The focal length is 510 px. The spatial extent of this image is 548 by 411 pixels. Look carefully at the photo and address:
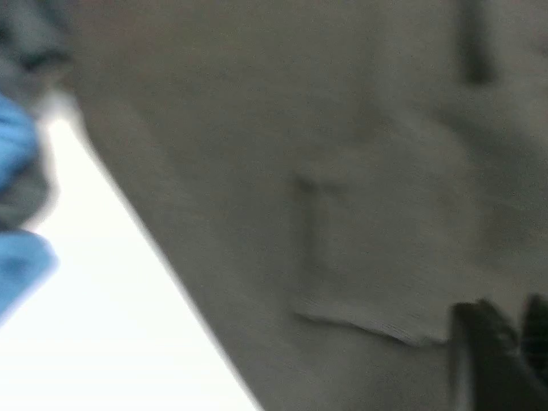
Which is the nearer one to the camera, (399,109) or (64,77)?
(399,109)

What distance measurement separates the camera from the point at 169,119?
0.254 metres

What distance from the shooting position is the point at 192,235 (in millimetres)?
249

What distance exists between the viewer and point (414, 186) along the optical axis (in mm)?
227

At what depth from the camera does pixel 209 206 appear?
24.8 centimetres

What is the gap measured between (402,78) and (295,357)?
13.7cm

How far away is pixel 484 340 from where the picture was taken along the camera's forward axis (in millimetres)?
95

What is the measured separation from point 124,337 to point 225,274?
5.7 cm

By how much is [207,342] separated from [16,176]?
12.2cm

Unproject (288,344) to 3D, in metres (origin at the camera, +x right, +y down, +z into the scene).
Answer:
(0.007, 0.064, 0.238)

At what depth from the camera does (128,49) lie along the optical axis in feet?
0.854

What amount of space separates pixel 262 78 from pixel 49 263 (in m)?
0.136

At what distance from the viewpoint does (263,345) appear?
24.0 centimetres

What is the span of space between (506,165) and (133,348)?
0.624 ft

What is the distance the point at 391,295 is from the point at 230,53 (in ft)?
0.448

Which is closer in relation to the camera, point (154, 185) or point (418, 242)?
point (418, 242)

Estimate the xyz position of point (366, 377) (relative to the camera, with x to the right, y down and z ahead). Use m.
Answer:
(0.041, 0.077, 0.228)

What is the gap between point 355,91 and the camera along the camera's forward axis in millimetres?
239

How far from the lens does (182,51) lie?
255mm

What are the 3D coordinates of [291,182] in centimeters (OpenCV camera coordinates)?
(0.8, -1.1, 24.1)
